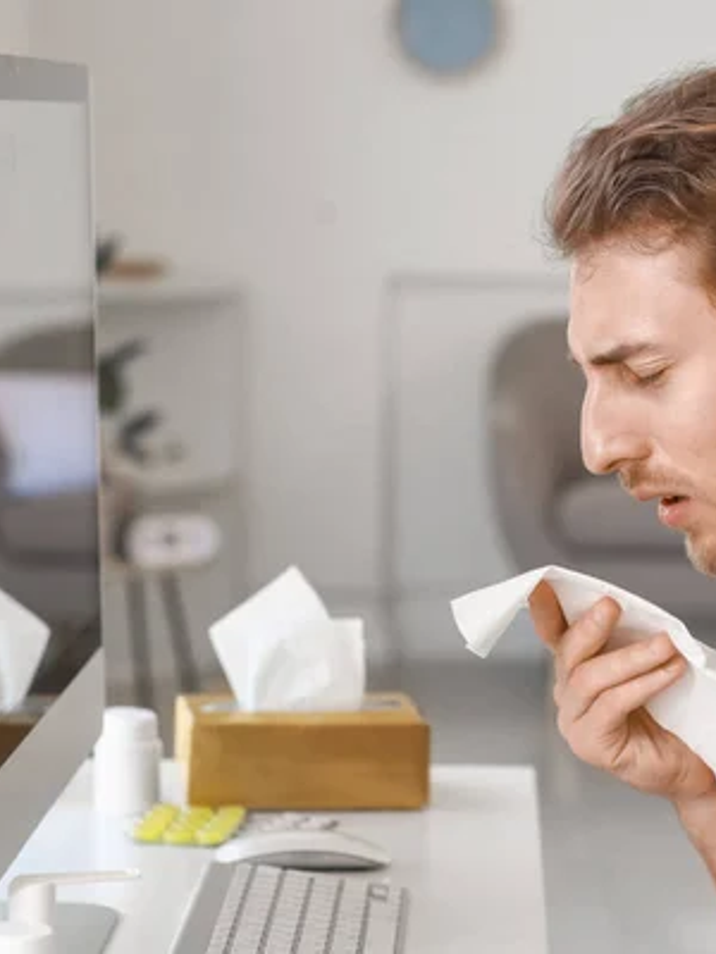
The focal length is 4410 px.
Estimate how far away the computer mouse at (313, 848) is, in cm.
352.6
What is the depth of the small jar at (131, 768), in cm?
372.6
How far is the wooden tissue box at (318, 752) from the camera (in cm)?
372.9
